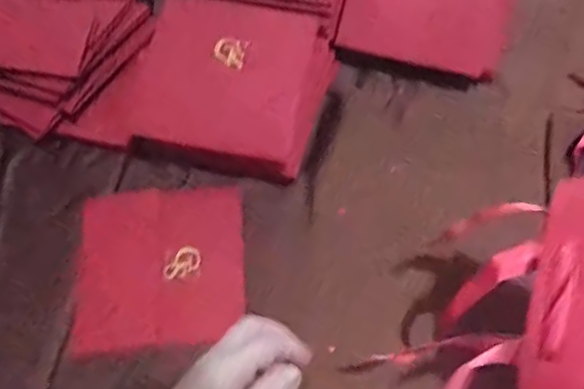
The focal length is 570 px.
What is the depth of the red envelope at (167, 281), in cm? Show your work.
Edge pixels: (76, 271), (244, 271)
Physical size ≈ 14.1 cm
Size in pixels = 244 − 76 = 168 px
Distance from the camera = focal length × physical size / size in pixels = 570 × 14.1 / 168 = 47.8 cm
